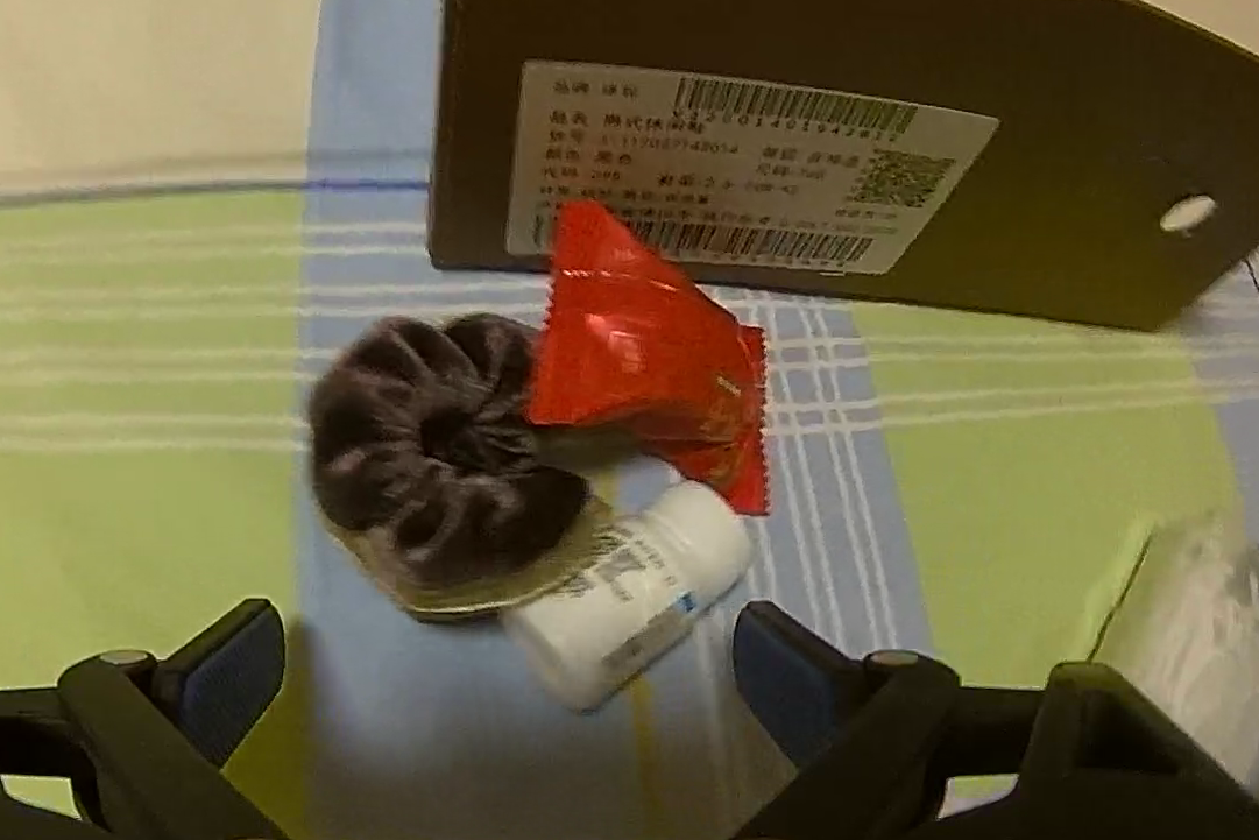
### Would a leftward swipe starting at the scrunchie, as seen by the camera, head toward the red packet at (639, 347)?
No.

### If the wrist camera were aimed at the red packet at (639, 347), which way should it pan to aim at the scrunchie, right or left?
Left.

